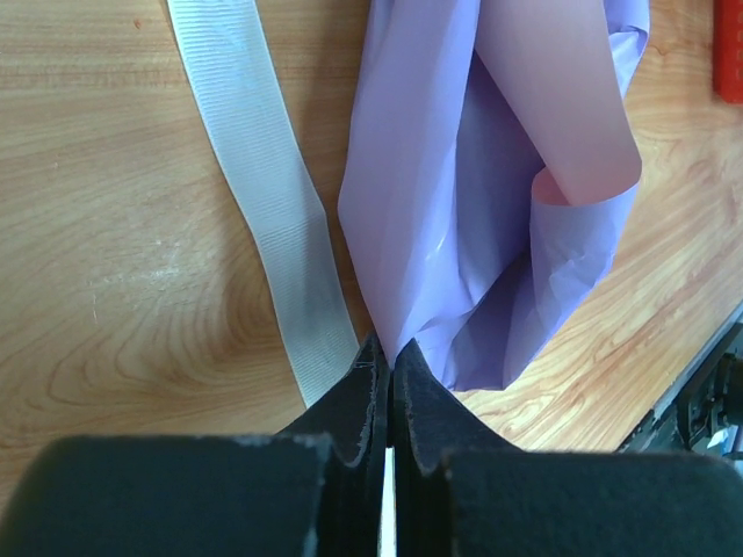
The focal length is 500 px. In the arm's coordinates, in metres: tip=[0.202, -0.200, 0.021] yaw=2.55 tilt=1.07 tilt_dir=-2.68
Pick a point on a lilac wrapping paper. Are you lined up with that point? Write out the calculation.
Lilac wrapping paper: at (482, 221)
Going straight down, the gripper lands at: (351, 335)
Gap right in the image ≈ 0.032 m
Gap up in the image ≈ 0.037 m
Image right, in the arm's axes = (cos(yaw), sin(yaw)) = (cos(2.55), sin(2.55)) = (-0.830, 0.558)
Image up, in the arm's axes = (-sin(yaw), cos(yaw)) = (-0.558, -0.830)
Move = gap right × image right + gap up × image up = 0.032 × (-0.830, 0.558) + 0.037 × (-0.558, -0.830) = (-0.047, -0.013) m
Target = tip + move = (0.202, -0.200) + (-0.047, -0.013) = (0.155, -0.213) m
Length of the move = √((-0.047)² + (-0.013)²) = 0.049 m
Lined up (within 0.02 m)? 0.049 ≥ 0.02, so no
